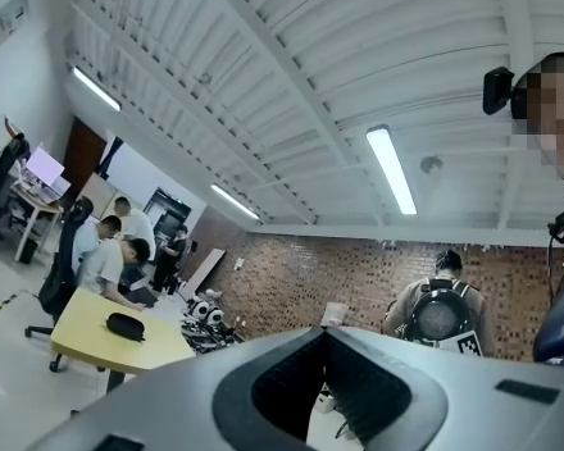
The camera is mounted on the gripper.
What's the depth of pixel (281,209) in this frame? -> That's 429.8 cm.
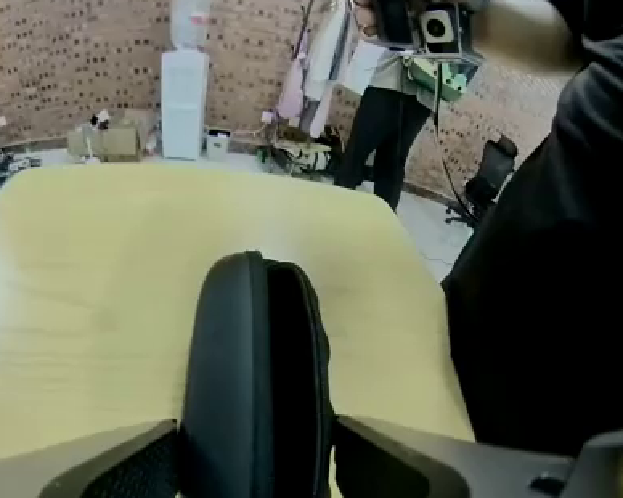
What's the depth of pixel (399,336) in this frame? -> That's 23.8 cm.
